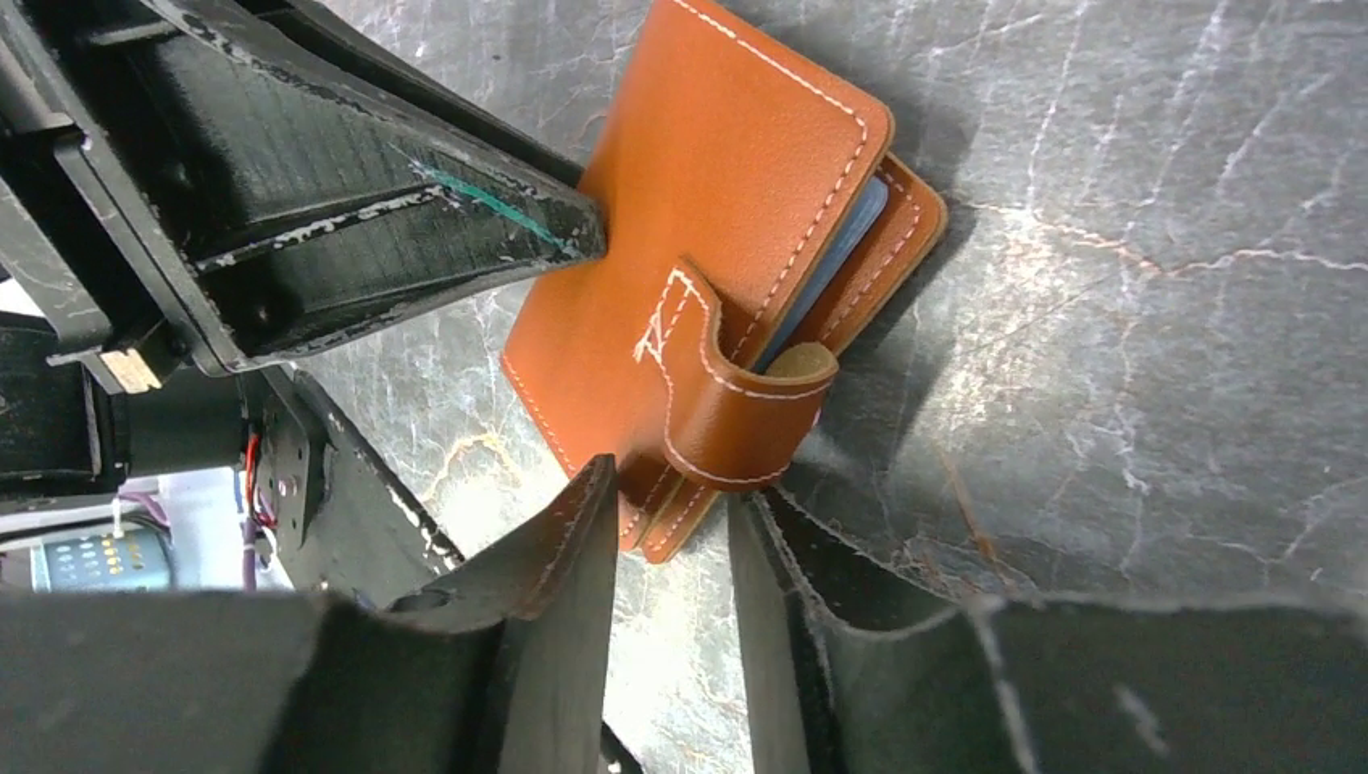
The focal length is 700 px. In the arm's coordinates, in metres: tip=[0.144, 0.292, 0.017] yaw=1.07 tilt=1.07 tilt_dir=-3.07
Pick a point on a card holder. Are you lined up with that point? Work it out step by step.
Card holder: at (742, 145)
Spot straight below the gripper: (673, 467)
Error right in the image ≈ 0.023 m
Error up in the image ≈ 0.063 m
Image right, in the arm's axes = (cos(yaw), sin(yaw)) = (cos(1.07), sin(1.07)) = (0.480, 0.877)
Image up, in the arm's axes = (-sin(yaw), cos(yaw)) = (-0.877, 0.480)
Move = error right × image right + error up × image up = 0.023 × (0.480, 0.877) + 0.063 × (-0.877, 0.480) = (-0.044, 0.050) m
New position = tip + move = (0.144, 0.292) + (-0.044, 0.050) = (0.100, 0.342) m
Length of the move = √((-0.044)² + 0.050²) = 0.067 m
Lined up (within 0.02 m)? 0.067 ≥ 0.02, so no
